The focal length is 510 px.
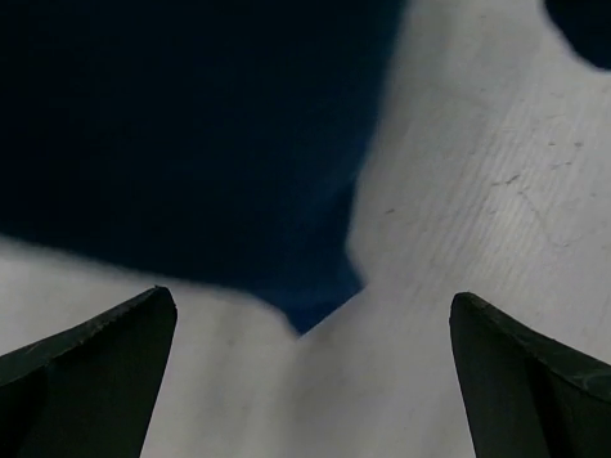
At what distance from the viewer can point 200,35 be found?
0.225 meters

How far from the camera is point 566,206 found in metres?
0.223

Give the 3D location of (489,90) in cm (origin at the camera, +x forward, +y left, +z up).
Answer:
(22.6, -8.3, 6.2)

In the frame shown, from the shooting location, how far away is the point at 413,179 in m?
0.228

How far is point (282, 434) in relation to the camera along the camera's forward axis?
0.230 meters

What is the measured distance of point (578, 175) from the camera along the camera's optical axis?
0.223 meters

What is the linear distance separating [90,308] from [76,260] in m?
0.023

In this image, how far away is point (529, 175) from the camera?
22.4 cm

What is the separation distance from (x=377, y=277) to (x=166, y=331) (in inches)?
4.22

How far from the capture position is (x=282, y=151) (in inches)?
9.00

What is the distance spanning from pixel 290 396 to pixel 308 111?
130 mm

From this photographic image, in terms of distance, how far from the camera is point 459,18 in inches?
8.94

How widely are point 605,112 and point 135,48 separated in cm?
21.1

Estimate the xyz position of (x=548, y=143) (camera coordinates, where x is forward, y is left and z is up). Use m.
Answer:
(0.224, -0.110, 0.039)

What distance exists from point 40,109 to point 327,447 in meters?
0.200

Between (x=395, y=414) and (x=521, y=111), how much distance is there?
0.490 ft

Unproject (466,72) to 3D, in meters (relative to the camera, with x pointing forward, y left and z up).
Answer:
(0.227, -0.073, 0.070)

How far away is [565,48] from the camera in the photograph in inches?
8.81
